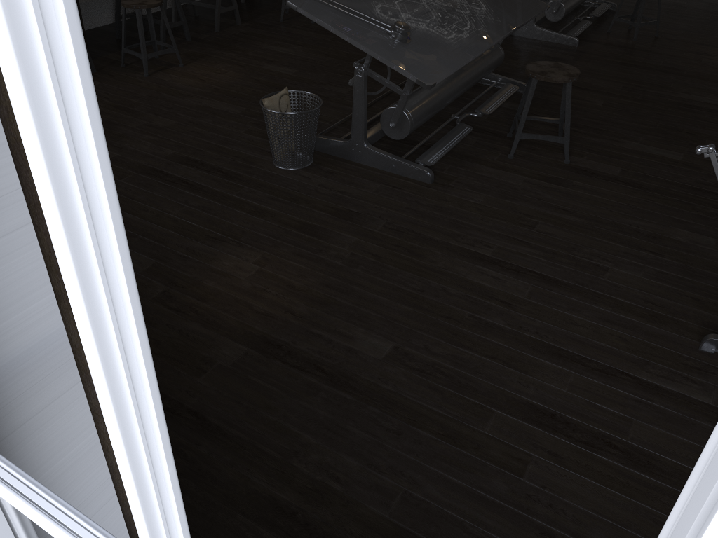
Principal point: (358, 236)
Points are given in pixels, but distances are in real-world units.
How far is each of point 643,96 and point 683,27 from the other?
7.97ft

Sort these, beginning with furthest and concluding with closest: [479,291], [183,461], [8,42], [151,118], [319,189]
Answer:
[151,118]
[319,189]
[479,291]
[183,461]
[8,42]

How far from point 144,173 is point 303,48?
254 centimetres

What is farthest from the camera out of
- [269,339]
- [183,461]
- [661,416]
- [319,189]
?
[319,189]

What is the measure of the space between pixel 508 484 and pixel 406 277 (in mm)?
1072

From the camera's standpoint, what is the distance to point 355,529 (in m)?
1.78

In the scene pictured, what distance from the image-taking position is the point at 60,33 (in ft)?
0.78

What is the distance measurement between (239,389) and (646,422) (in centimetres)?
141

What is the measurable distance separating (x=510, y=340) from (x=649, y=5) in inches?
257

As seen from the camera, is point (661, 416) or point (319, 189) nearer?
point (661, 416)

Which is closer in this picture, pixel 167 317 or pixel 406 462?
pixel 406 462

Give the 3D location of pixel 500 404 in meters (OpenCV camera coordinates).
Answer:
(0.50, 0.59, 2.18)

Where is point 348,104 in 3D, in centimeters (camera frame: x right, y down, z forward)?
(-8, -95, 449)

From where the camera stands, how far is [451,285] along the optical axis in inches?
108

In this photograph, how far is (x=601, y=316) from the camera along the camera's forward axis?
2.59 m

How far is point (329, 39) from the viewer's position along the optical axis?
584cm

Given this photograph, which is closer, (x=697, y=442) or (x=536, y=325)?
(x=697, y=442)

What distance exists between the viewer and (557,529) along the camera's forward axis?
5.88ft

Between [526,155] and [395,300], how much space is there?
1.70 meters

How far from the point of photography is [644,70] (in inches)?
210

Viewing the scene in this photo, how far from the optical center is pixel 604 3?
23.2ft

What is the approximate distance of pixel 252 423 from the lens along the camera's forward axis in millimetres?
2082

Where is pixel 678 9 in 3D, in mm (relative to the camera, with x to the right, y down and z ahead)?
(3731, -2656, 7253)
